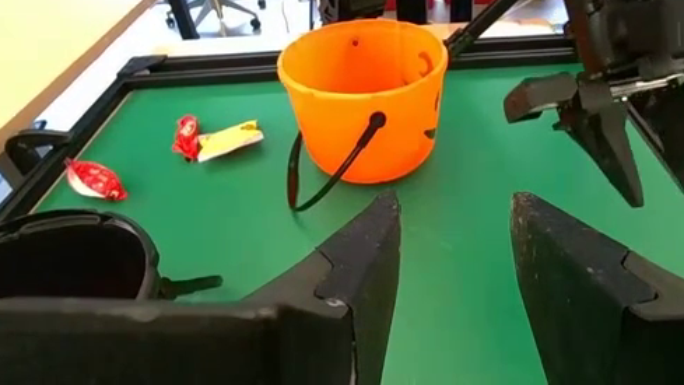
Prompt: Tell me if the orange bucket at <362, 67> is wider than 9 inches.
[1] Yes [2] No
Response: 2

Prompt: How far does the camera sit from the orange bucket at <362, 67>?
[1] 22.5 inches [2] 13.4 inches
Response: 1

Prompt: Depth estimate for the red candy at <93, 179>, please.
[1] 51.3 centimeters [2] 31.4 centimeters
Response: 1

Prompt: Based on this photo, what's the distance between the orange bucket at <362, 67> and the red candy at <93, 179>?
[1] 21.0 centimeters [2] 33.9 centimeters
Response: 2

